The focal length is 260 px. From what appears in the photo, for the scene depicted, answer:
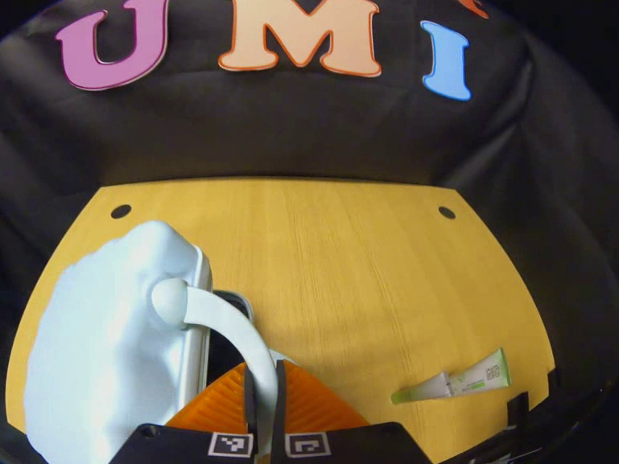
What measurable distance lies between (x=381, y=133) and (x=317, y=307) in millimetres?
358

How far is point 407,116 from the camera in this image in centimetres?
39.9

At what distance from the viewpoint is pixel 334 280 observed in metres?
0.353

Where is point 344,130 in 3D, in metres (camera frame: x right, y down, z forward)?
(0.066, -0.203, 0.421)

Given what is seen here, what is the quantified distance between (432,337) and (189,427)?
330 millimetres

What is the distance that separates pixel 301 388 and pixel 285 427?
0.104ft

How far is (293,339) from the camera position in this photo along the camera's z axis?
0.910 ft

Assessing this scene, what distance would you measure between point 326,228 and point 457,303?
0.259m

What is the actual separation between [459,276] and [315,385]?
38.3cm

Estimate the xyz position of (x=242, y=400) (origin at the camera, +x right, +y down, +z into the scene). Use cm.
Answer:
(-2.6, 8.2, 8.6)

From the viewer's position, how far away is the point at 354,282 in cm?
35.3

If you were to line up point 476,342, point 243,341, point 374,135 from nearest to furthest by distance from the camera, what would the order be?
1. point 243,341
2. point 476,342
3. point 374,135

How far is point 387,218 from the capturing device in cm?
47.2

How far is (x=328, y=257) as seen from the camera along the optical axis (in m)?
0.383

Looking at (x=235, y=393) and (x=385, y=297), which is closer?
(x=235, y=393)

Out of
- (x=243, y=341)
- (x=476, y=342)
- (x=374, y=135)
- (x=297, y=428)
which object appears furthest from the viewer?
(x=374, y=135)

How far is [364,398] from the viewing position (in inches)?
8.97

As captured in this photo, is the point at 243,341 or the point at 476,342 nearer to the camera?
the point at 243,341

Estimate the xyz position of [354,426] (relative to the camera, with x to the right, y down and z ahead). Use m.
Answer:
(0.021, 0.081, 0.070)

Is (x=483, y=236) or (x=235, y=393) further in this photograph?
(x=483, y=236)

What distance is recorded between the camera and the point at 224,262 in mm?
349

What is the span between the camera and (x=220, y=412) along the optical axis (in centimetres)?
7.4

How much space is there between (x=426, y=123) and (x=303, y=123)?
0.771 ft
